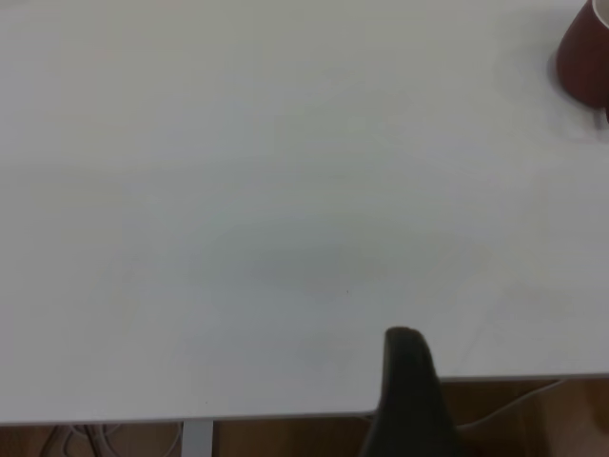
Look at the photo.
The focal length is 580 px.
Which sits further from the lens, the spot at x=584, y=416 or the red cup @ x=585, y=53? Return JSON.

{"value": "spot at x=584, y=416"}

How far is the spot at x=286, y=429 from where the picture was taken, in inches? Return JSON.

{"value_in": 43.6}

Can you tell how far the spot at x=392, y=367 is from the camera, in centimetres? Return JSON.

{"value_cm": 10.7}

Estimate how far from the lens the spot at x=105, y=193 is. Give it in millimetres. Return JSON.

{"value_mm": 523}

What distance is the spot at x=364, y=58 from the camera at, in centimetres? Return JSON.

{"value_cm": 59.2}

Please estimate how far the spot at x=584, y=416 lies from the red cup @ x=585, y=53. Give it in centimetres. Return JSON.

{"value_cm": 84.2}

